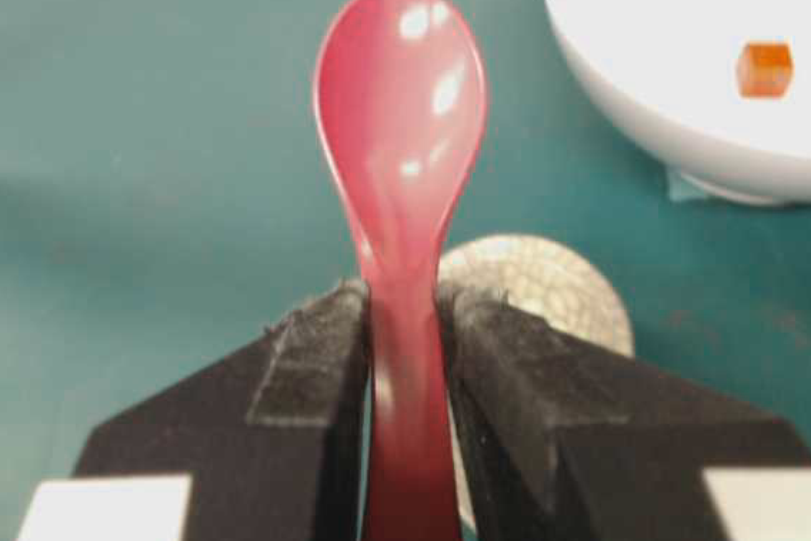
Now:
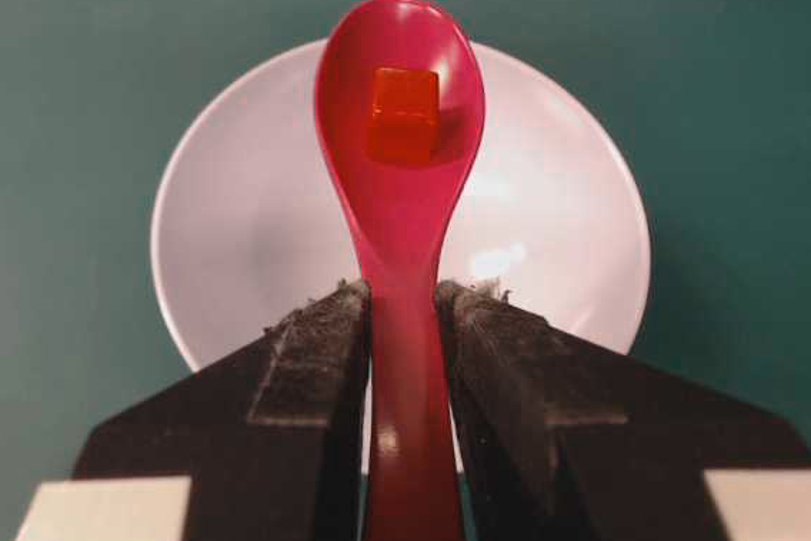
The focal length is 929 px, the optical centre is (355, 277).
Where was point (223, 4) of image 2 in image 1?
out of view
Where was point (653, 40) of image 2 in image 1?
out of view
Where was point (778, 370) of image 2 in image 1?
out of view
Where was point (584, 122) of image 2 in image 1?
out of view
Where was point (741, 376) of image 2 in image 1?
out of view
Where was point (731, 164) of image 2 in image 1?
out of view
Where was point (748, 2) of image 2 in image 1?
out of view
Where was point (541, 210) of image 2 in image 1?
out of view
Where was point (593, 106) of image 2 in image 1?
out of view
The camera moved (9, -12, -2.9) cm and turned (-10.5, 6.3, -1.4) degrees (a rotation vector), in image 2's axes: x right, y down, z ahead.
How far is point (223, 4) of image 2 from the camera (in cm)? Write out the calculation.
Match in image 1: out of view, so can't triangulate
Depth: about 40.8 cm
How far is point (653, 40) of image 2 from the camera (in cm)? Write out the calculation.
Match in image 1: out of view, so can't triangulate
Depth: about 40.4 cm
